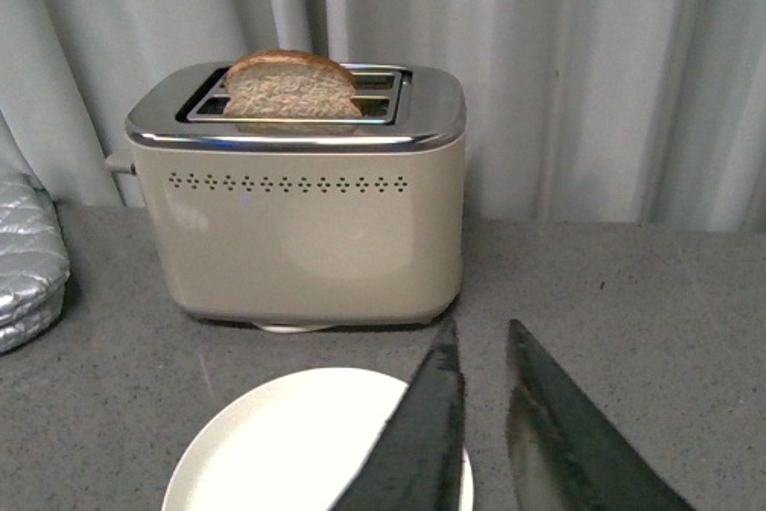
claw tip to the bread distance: 36 centimeters
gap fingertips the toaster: 35 centimeters
